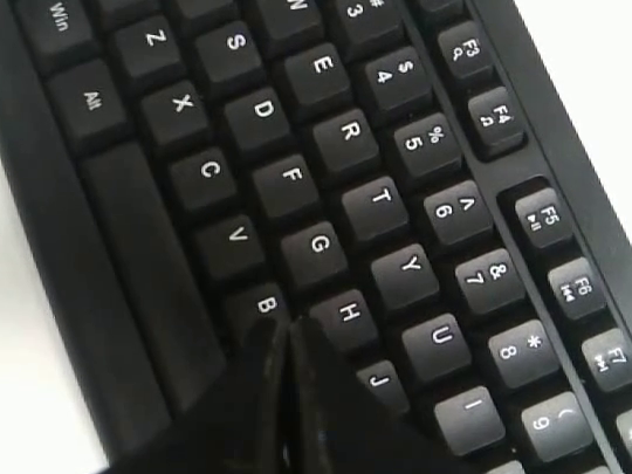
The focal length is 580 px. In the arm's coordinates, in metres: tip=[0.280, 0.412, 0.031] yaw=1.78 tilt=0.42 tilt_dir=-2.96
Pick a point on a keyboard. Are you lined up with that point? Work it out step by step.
Keyboard: pixel (347, 150)
Where the gripper would land: (282, 370)
Error right in the image: about 0.015 m
Error up in the image: about 0.056 m
Image right, in the arm's axes = (cos(yaw), sin(yaw)) = (cos(1.78), sin(1.78)) = (-0.208, 0.978)
Image up, in the arm's axes = (-sin(yaw), cos(yaw)) = (-0.978, -0.208)
Move = error right * image right + error up * image up = 0.015 * (-0.208, 0.978) + 0.056 * (-0.978, -0.208) = (-0.058, 0.003) m
Goal = tip + move = (0.280, 0.412) + (-0.058, 0.003) = (0.222, 0.415) m
Length of the move = sqrt((-0.058)^2 + 0.003^2) = 0.058 m
Lined up (within 0.02 m)? 0.058 >= 0.02, so no
